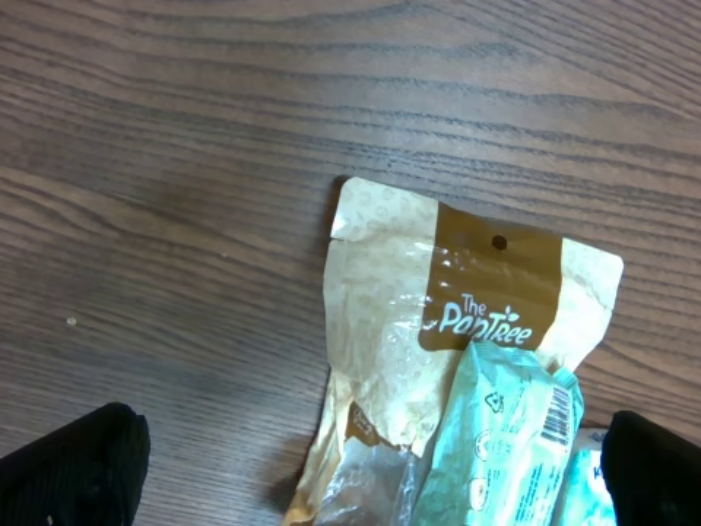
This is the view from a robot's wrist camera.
the spot at pixel (554, 158) observed depth: 22.5 centimetres
point-to-point distance the spot at pixel (678, 22)–the spot at pixel (554, 158): 8.6 centimetres
the spot at pixel (297, 122) distance from lens: 21.2 centimetres
